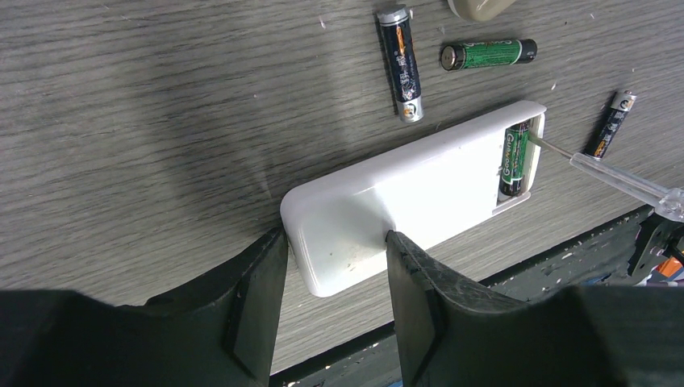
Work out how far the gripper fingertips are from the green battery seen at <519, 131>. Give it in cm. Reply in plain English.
I'd put it at 10.0cm.
